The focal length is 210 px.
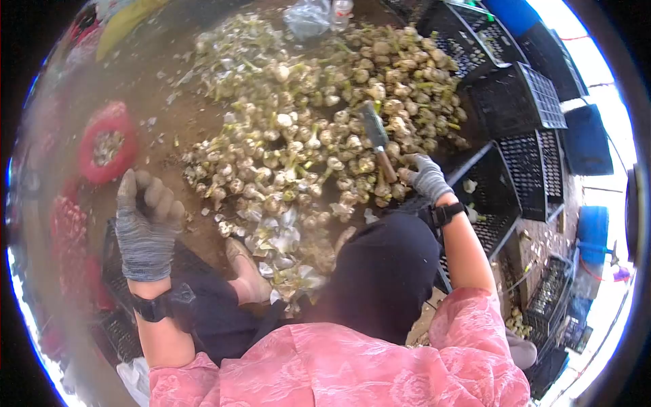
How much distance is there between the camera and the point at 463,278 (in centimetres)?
28.5

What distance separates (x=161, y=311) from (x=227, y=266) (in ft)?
1.503

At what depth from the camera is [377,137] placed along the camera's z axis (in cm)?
54.1

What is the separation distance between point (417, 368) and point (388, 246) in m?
0.175

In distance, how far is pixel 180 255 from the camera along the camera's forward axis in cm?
55.3

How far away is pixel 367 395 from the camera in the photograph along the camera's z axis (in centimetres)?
15.4

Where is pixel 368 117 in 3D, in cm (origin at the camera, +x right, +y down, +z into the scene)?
(12.2, -26.6, 52.0)

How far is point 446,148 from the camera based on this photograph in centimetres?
65.8

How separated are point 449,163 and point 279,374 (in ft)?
2.604

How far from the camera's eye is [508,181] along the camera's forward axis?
50.2cm

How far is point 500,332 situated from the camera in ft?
0.563

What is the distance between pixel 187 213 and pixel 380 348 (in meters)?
0.665

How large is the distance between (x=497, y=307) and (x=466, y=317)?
0.240 ft

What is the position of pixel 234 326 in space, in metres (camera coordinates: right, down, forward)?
(-0.177, 0.220, 0.342)

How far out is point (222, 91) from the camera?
54.6 cm

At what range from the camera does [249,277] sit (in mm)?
540

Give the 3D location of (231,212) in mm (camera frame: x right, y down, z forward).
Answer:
(-292, -5, 611)
